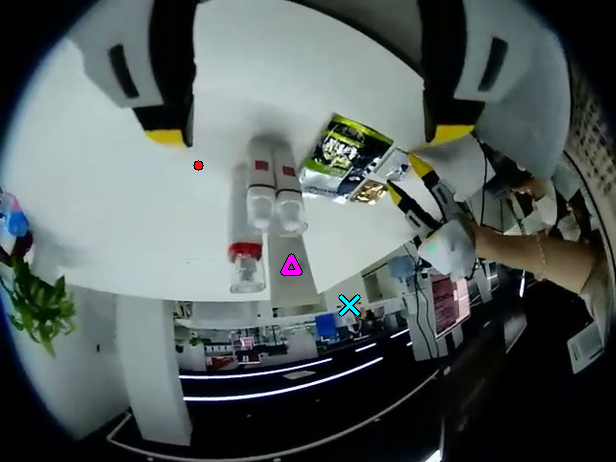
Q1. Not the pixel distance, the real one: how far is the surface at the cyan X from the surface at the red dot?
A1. 288.4 cm.

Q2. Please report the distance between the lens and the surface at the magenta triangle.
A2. 23.4 cm.

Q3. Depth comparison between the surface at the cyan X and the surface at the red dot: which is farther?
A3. The surface at the cyan X.

